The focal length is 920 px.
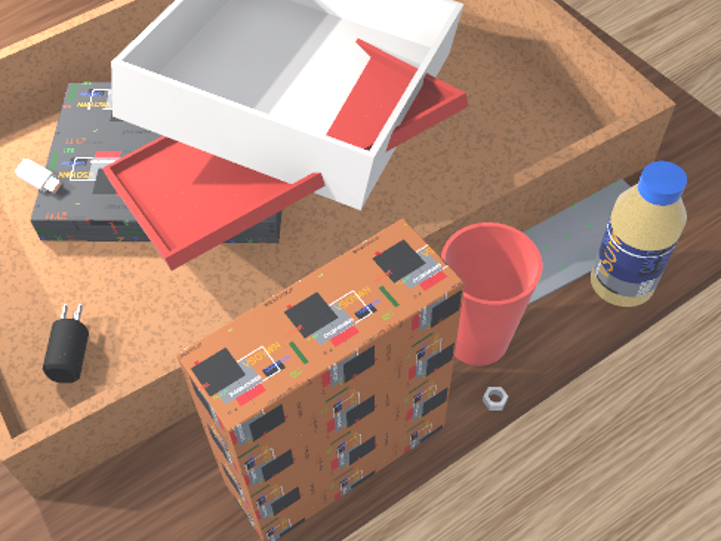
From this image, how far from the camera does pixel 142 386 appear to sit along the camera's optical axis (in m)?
0.647

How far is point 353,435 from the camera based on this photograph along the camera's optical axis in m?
0.604

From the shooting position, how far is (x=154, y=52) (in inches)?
29.32

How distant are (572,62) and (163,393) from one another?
1.570 ft

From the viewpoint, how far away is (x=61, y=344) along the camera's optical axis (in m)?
0.713

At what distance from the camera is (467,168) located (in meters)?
0.847

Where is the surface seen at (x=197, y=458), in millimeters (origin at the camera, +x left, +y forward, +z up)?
(125, 696, -145)

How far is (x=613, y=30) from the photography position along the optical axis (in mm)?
2191

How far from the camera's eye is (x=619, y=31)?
86.14 inches

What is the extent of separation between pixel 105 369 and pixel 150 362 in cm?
3.7

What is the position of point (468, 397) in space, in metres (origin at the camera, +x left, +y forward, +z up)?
(-0.083, 0.723, -0.099)

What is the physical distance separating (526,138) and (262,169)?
280 millimetres

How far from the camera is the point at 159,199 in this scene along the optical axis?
0.746 metres

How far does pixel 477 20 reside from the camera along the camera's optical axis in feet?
3.135

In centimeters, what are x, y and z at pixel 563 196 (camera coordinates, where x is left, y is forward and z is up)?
(-17.0, 79.8, 6.3)
